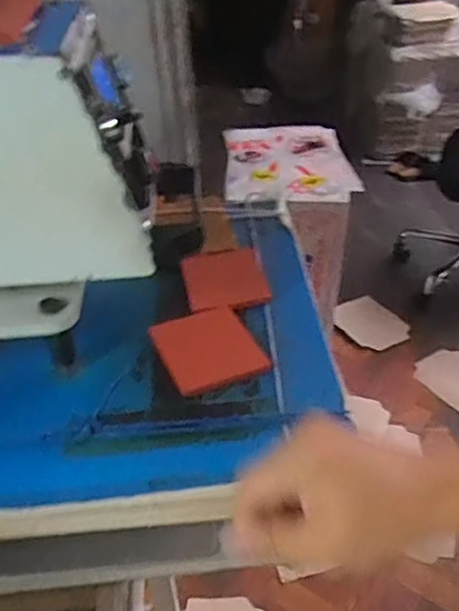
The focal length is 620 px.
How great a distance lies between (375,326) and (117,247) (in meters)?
1.931

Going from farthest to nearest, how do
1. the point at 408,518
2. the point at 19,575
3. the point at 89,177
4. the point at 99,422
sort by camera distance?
the point at 19,575
the point at 99,422
the point at 89,177
the point at 408,518

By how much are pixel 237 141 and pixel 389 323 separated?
0.892 m

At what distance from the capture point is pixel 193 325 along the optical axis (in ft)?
1.853

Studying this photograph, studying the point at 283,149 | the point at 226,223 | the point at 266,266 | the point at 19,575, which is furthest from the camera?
the point at 283,149

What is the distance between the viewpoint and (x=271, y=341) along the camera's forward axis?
0.553 m

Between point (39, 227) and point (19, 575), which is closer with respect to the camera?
point (39, 227)

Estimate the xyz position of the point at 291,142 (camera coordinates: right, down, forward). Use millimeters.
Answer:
(192, -499, 1946)

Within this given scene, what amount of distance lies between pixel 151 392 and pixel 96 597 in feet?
0.758

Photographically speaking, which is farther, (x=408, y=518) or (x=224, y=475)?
(x=224, y=475)

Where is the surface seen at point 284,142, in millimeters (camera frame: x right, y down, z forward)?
(170, -502, 1958)

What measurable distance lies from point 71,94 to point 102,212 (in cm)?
8.3

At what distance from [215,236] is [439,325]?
173.4cm

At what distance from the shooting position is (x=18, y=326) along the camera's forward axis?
0.480 metres

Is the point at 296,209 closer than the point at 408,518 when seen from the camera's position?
No

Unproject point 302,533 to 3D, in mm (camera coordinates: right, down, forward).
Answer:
(40, 126, 337)

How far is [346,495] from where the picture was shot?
33.8cm

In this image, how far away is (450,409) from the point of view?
193.9 cm

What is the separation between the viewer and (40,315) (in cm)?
48.4

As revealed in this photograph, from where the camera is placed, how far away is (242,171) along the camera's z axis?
5.842 feet

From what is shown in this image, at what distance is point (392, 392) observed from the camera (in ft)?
6.543

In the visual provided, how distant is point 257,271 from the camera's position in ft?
2.046

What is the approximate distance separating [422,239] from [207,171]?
3.665 feet
